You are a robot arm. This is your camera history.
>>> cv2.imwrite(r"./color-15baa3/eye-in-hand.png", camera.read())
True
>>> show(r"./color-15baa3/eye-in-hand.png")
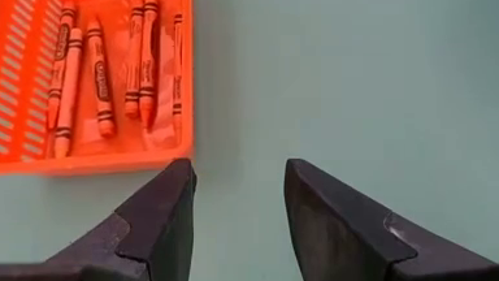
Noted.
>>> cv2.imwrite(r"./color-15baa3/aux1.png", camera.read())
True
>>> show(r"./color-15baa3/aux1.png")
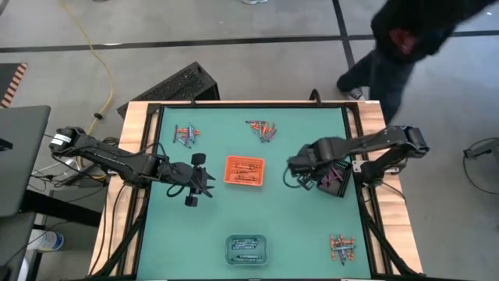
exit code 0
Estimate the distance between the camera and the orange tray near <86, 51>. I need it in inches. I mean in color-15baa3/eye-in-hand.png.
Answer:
Its depth is about 10.7 inches.
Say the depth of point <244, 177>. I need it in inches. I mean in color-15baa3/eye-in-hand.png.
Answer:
I'd estimate 9.2 inches.
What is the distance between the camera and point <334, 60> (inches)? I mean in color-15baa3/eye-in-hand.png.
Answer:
Somewhere near 10.0 inches.
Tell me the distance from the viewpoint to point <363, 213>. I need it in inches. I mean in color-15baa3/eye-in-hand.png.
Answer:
About 3.1 inches from the camera.
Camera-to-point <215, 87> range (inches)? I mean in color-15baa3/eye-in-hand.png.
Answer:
Maybe 10.0 inches.
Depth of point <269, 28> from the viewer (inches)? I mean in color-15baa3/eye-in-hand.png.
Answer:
10.5 inches, roughly.
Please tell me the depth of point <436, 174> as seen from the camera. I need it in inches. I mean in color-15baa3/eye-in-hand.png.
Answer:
About 8.8 inches from the camera.
